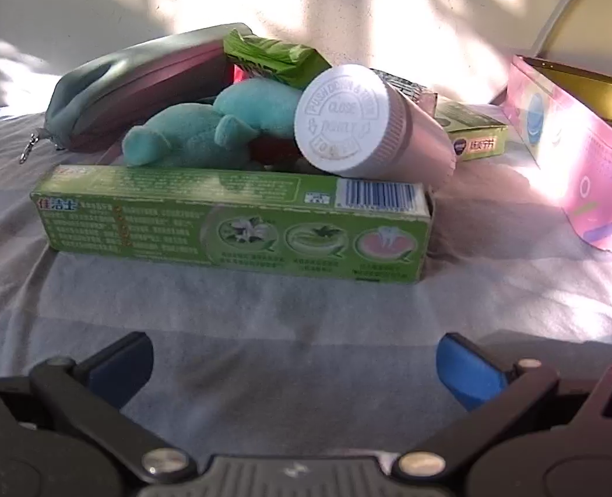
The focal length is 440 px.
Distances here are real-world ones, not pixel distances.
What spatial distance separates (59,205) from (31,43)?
0.39 metres

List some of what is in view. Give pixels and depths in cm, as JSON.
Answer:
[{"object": "green packet", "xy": [271, 55], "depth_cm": 21.9}, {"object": "teal plush toy", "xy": [210, 126], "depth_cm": 21.7}, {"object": "green toothpaste box", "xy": [234, 224], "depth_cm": 19.2}, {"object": "grey pouch", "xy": [128, 92], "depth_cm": 30.0}, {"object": "white pill bottle", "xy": [368, 122], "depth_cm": 17.9}]

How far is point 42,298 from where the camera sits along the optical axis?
0.18 metres

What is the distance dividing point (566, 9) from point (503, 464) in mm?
542

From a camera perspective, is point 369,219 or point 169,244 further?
point 169,244

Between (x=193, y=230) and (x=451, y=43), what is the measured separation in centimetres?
39.3

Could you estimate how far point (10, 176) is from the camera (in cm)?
29.1

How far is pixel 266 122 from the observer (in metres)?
0.22

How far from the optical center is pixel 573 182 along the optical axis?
9.69 inches

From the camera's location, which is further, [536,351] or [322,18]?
[322,18]

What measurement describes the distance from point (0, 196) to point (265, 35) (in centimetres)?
31.8

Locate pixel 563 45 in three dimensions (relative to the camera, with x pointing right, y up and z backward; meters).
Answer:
(0.319, 0.245, -0.423)

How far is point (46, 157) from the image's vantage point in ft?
1.04

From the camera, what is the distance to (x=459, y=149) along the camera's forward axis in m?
0.31

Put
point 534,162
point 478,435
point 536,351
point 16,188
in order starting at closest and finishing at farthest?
point 478,435
point 536,351
point 16,188
point 534,162

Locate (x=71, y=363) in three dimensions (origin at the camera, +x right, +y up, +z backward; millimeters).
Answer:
(-57, -28, -92)

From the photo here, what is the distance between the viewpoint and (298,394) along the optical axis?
15.2 centimetres

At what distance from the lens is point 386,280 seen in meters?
0.20
